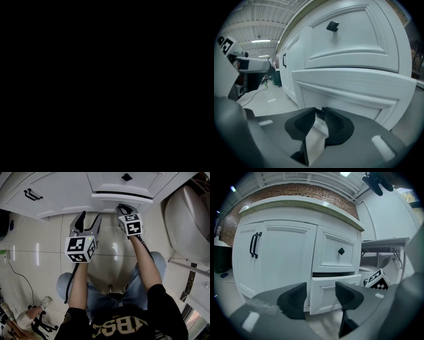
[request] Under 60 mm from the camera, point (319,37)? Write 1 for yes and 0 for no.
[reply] 0
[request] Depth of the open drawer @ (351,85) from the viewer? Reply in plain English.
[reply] Estimated at 93 mm.
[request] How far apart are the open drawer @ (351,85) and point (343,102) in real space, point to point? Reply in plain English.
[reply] Around 52 mm.
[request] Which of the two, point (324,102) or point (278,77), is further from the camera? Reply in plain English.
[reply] Point (278,77) is further away.
